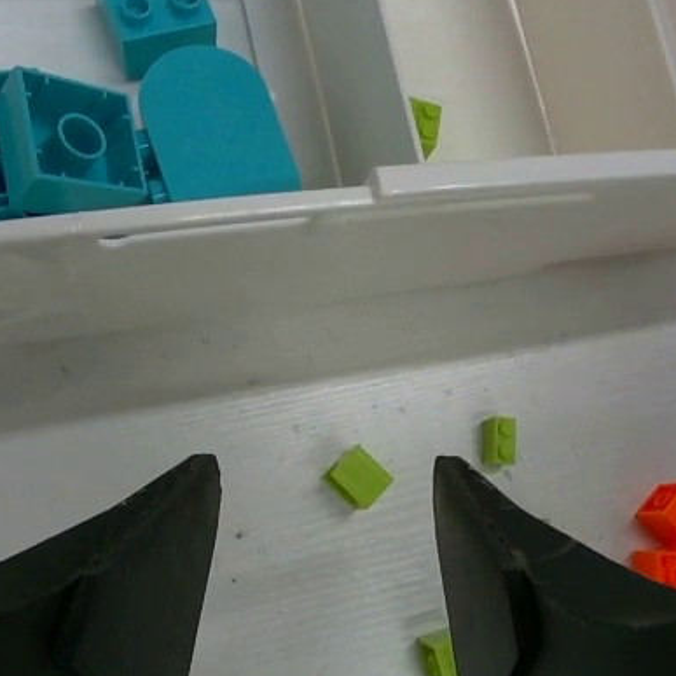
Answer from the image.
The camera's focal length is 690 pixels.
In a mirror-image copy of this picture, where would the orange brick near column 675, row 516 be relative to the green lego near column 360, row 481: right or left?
left

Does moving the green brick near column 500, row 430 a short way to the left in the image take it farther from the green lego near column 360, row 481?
no

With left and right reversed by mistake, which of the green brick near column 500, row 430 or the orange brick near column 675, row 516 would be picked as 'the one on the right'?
the green brick

